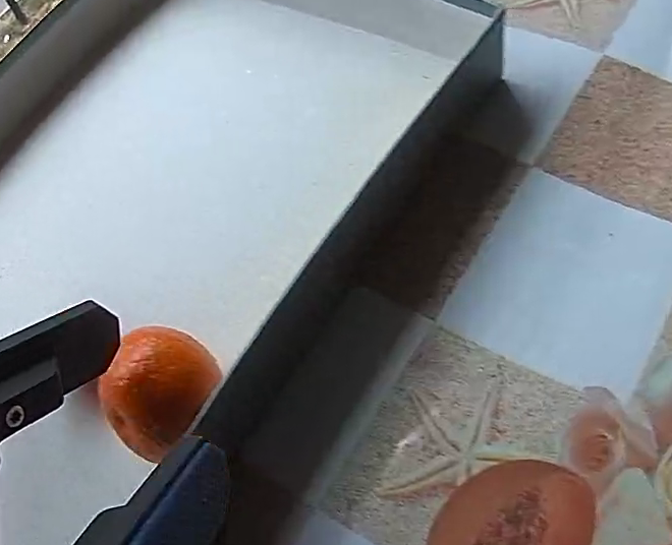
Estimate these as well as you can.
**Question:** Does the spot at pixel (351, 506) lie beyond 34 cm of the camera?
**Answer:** No.

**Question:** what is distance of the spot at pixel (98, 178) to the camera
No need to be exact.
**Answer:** Approximately 25 cm.

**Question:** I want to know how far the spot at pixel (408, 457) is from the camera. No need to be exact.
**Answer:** 17 cm or so.

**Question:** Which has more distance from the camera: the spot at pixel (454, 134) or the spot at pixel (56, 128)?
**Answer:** The spot at pixel (56, 128) sits farther back.

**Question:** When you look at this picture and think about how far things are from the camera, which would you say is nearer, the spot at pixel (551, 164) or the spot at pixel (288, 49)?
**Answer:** The spot at pixel (551, 164) is closer to the camera.

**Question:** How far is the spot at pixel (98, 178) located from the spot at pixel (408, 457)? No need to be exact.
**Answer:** Just about 17 cm.

